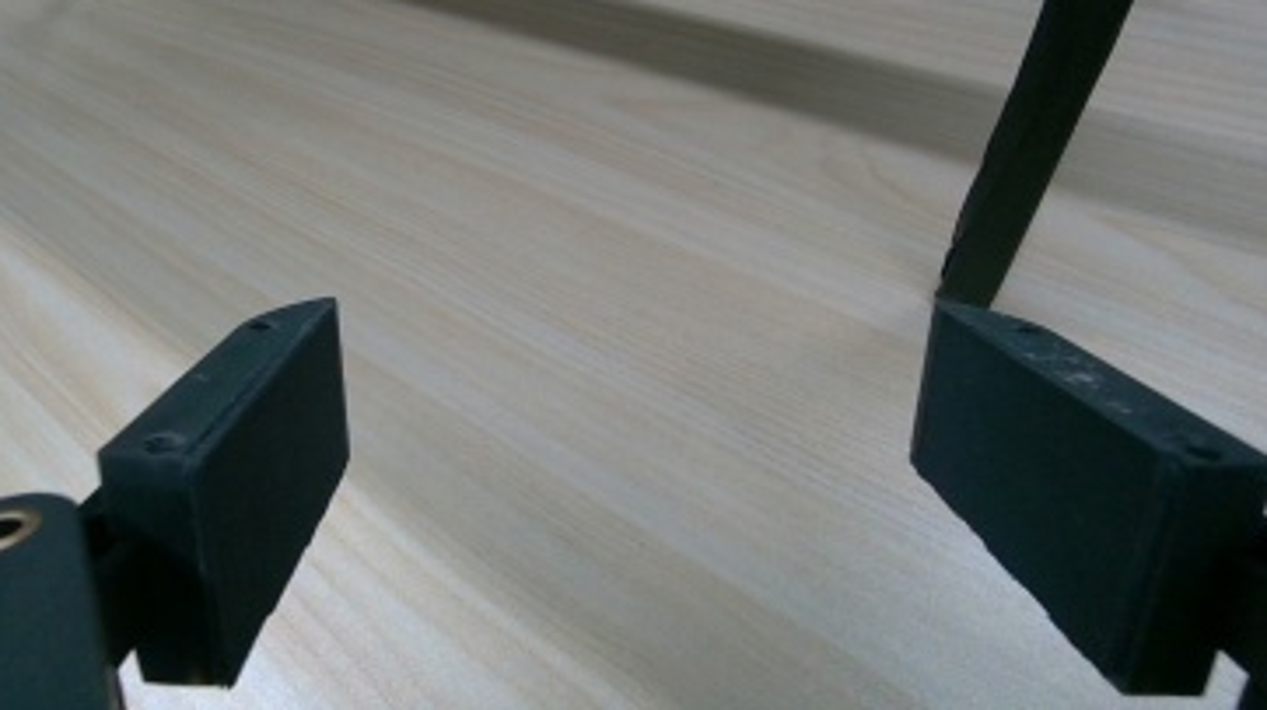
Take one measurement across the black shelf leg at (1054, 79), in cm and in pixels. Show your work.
Actual size ~ 1.8 cm
Edges: (1022, 65), (1090, 95)
Size in pixels = sqrt((1090 - 1022)**2 + (95 - 65)**2) = 74 px
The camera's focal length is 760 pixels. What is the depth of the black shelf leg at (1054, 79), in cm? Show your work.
Depth = focal length * actual size / size in pixels = 760 * 1.8 / 74 = 18.5 cm
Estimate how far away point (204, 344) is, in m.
0.294
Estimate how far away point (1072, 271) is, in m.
0.269
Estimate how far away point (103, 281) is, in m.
0.326
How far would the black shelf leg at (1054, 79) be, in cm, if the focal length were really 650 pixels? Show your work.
Depth = focal length * actual size / size in pixels = 650 * 1.8 / 74 = 15.8 cm
